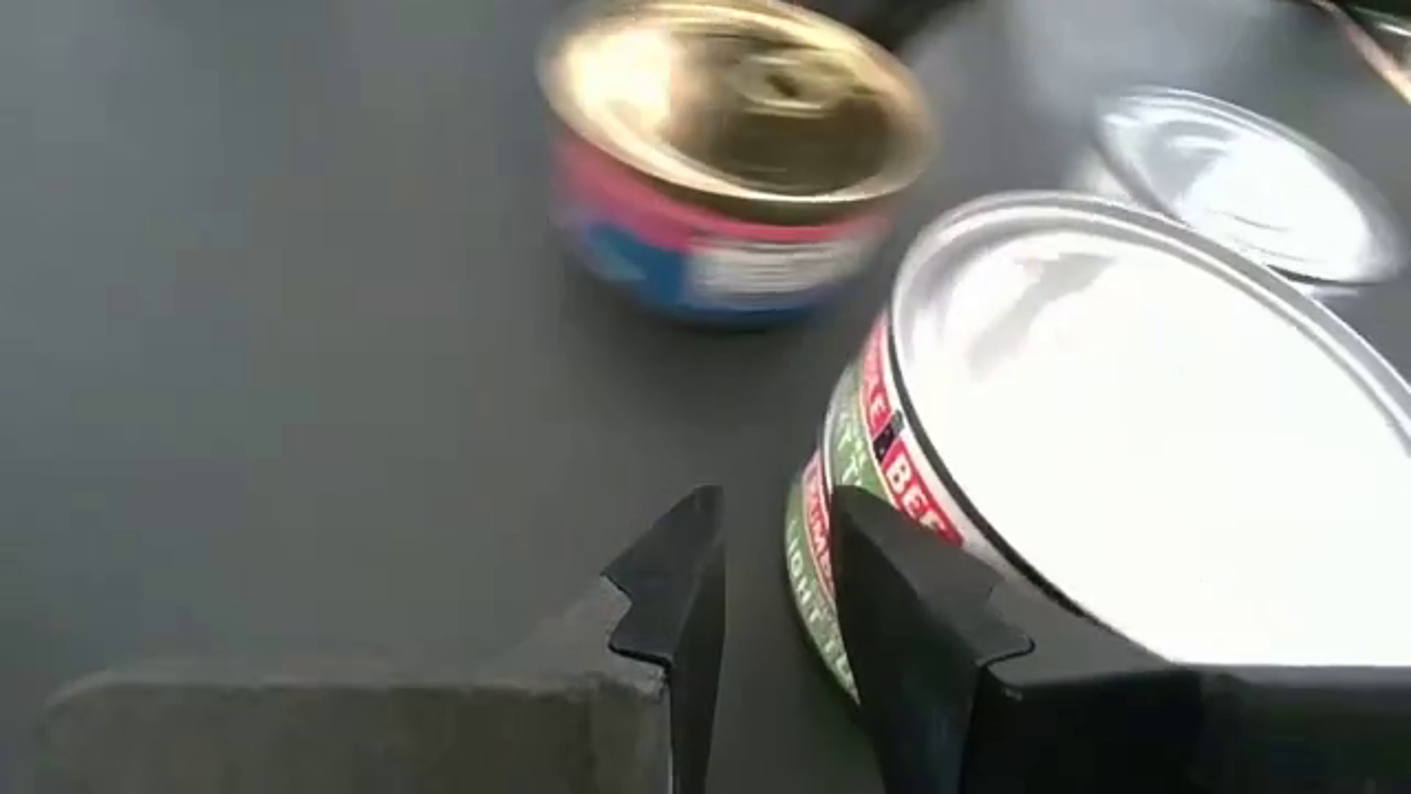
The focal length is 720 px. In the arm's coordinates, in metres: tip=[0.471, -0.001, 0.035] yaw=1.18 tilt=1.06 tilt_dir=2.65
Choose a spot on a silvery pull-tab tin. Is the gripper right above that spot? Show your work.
Silvery pull-tab tin: pixel (1193, 157)
Spot straight below the gripper: (731, 620)
Offset right in the image ≈ 0.131 m
Offset up in the image ≈ 0.133 m
Image right, in the arm's axes = (cos(yaw), sin(yaw)) = (cos(1.18), sin(1.18)) = (0.381, 0.925)
Image up, in the arm's axes = (-sin(yaw), cos(yaw)) = (-0.925, 0.381)
Move = offset right × image right + offset up × image up = 0.131 × (0.381, 0.925) + 0.133 × (-0.925, 0.381) = (-0.073, 0.172) m
Goal = tip + move = (0.471, -0.001) + (-0.073, 0.172) = (0.398, 0.171) m
Length of the move = √((-0.073)² + 0.172²) = 0.187 m
Lined up (within 0.02 m)? 0.187 ≥ 0.02, so no
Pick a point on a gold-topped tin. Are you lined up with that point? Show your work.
Gold-topped tin: pixel (766, 117)
Spot straight below the gripper: (731, 620)
Offset right in the image ≈ -0.001 m
Offset up in the image ≈ 0.100 m
Image right, in the arm's axes = (cos(yaw), sin(yaw)) = (cos(1.18), sin(1.18)) = (0.381, 0.925)
Image up, in the arm's axes = (-sin(yaw), cos(yaw)) = (-0.925, 0.381)
Move = offset right × image right + offset up × image up = -0.001 × (0.381, 0.925) + 0.100 × (-0.925, 0.381) = (-0.093, 0.037) m
Goal = tip + move = (0.471, -0.001) + (-0.093, 0.037) = (0.378, 0.036) m
Length of the move = √((-0.093)² + 0.037²) = 0.100 m
Lined up (within 0.02 m)? 0.100 ≥ 0.02, so no
